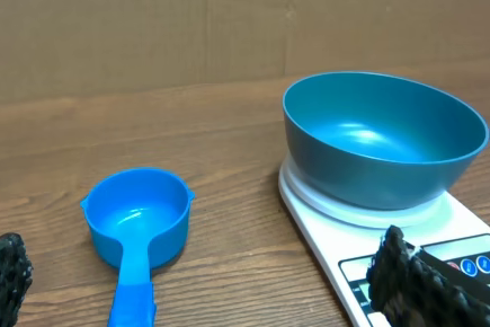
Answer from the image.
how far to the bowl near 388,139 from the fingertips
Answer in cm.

35 cm

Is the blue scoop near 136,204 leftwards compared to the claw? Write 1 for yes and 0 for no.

1

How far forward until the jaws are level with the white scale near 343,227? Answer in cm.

17 cm

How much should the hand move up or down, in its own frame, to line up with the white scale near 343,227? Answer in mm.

140 mm down

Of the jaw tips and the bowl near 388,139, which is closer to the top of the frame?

the bowl near 388,139

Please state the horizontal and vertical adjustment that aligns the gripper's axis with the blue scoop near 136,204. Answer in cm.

7 cm left and 15 cm down

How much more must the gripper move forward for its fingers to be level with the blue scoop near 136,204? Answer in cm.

21 cm

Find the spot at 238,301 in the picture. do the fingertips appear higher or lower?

higher

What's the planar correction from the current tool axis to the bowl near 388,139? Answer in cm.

19 cm right and 11 cm down

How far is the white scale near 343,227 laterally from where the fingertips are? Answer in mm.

115 mm right

